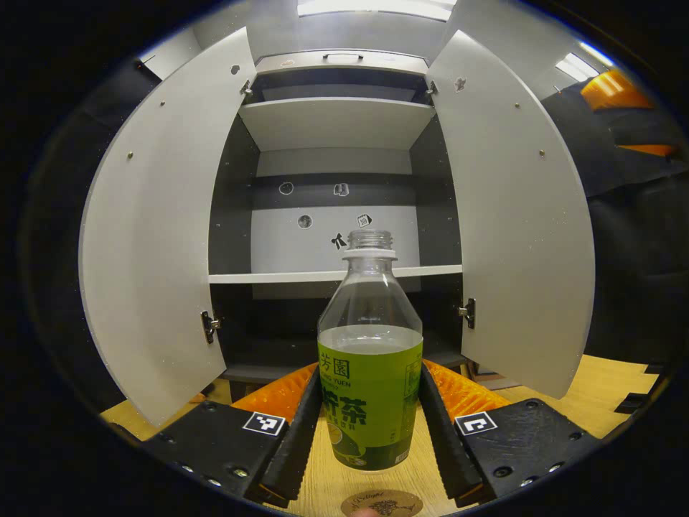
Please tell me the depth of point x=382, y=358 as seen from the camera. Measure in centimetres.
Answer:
~9.7 centimetres
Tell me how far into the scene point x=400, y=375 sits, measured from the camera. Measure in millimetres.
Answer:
~99 millimetres
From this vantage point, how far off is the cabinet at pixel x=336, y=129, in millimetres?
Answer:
~530 millimetres
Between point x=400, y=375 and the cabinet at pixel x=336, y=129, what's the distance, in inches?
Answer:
~24.9 inches
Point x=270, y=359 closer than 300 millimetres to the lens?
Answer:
Nope
